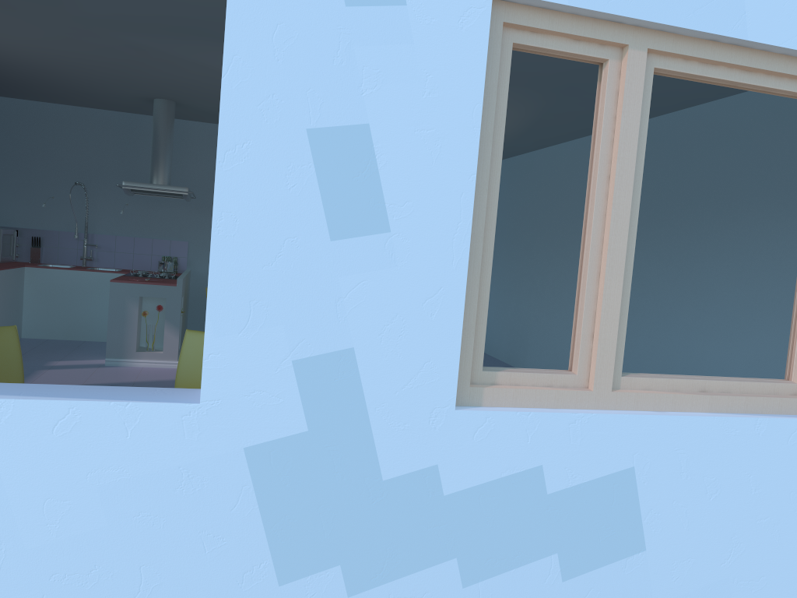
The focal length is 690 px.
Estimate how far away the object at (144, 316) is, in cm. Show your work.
Opposite edges: (145, 310), (146, 349)
Physical span: about 34.2 cm
Span in pixels = sqrt((146 - 145)^2 + (349 - 310)^2) = 39 px
Depth = focal length * physical span / span in pixels = 690 * 34.2 / 39 = 605.1 cm
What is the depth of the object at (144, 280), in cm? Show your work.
Opposite edges: (128, 279), (161, 280)
Physical span: about 29.7 cm
Span in pixels = sqrt((161 - 128)^2 + (280 - 279)^2) = 33 px
Depth = focal length * physical span / span in pixels = 690 * 29.7 / 33 = 621.0 cm
